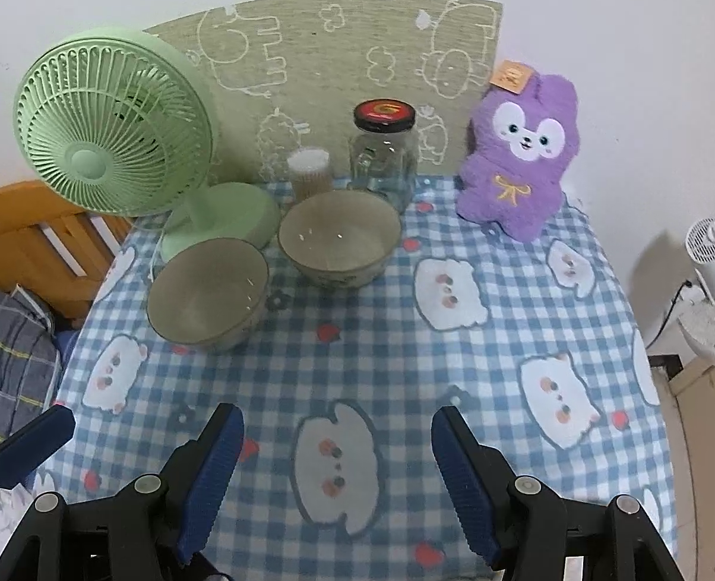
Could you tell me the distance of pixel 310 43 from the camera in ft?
1.211

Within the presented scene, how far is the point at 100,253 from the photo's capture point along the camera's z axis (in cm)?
60.9

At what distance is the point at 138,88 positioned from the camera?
8.09 inches

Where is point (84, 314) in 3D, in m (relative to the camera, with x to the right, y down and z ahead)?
(-0.726, 0.050, 0.778)

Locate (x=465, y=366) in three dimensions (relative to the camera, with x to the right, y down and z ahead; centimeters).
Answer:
(10.6, 7.2, 34.0)

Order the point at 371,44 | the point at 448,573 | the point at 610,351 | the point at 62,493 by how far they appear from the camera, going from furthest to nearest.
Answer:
the point at 371,44, the point at 610,351, the point at 62,493, the point at 448,573

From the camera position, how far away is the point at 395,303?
39.1 cm

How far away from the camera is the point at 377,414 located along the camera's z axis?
0.316 m

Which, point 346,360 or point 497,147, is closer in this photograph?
point 346,360

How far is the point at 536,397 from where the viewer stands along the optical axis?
0.316 m

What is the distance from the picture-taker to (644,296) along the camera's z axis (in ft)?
2.380

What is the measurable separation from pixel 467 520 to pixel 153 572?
0.074 m

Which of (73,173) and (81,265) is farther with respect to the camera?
(81,265)

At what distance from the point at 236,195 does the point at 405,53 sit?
11.75 inches

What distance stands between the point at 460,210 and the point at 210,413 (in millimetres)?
386

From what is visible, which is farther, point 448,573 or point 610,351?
point 610,351

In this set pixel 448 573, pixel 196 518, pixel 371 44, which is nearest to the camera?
pixel 196 518

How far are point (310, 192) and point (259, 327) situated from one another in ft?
0.631

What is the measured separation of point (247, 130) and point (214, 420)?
1.530 feet

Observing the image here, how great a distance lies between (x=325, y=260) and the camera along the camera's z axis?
0.395 metres

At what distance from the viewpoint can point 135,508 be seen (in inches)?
2.33

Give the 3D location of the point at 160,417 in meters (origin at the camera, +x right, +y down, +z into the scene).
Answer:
(-0.198, 0.125, 0.313)

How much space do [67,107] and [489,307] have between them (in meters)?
0.441
